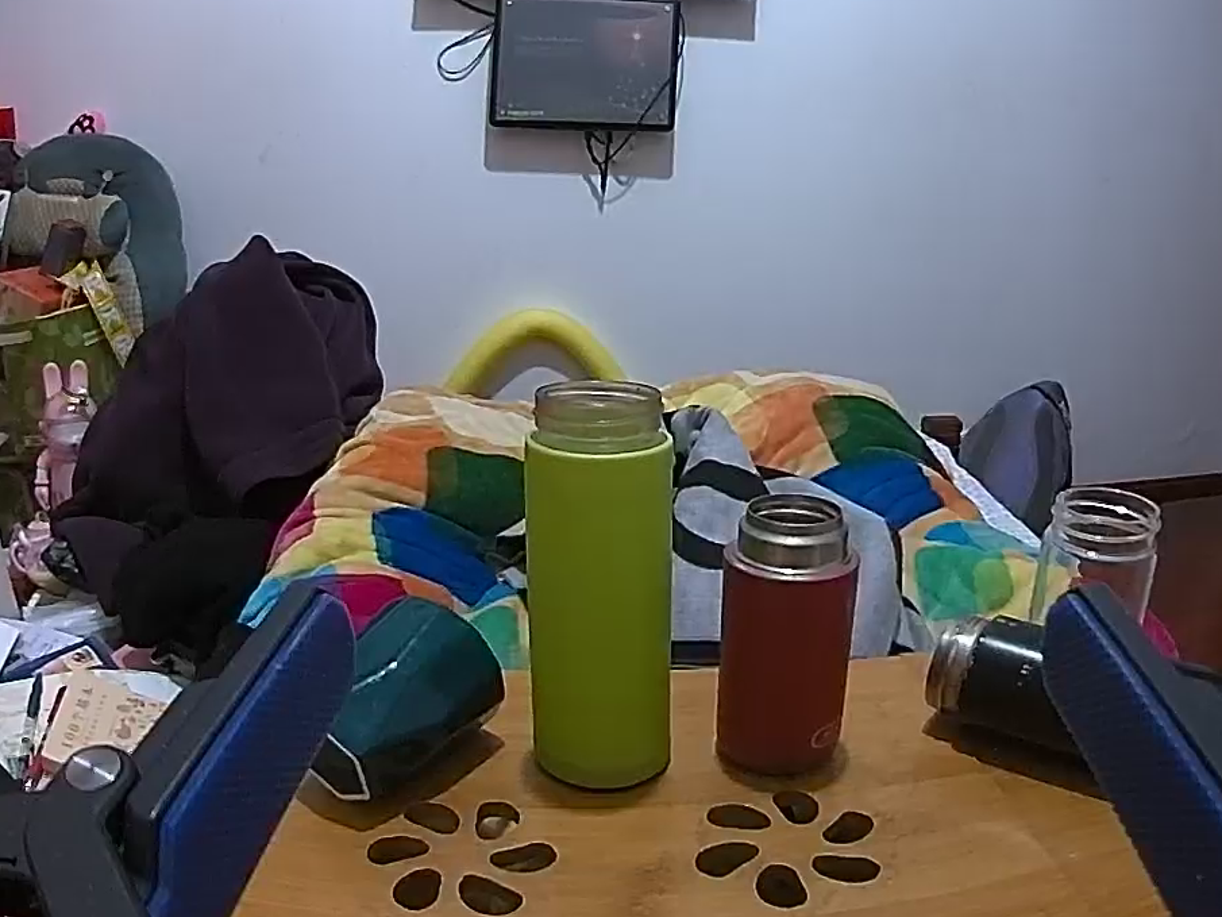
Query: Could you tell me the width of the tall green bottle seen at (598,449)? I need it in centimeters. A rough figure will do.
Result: 6 centimeters.
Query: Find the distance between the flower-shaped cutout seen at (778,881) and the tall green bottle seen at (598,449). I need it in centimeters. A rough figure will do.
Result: 19 centimeters.
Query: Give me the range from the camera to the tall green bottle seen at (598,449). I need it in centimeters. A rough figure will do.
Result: 32 centimeters.
